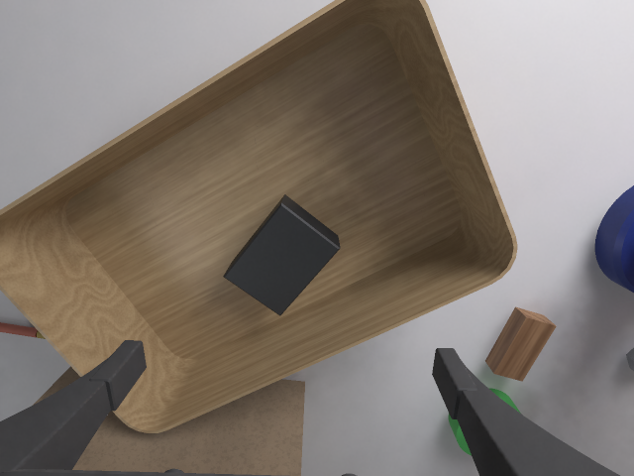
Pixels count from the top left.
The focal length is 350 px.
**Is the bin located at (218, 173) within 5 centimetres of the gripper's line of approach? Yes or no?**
no

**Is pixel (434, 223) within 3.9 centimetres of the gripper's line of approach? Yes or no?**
no

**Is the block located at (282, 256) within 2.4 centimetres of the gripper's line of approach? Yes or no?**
yes

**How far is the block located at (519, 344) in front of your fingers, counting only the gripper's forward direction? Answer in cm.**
12.2 centimetres

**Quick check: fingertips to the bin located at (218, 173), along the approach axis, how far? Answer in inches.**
5.2 inches

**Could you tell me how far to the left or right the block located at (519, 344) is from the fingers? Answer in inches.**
right: 6.4 inches

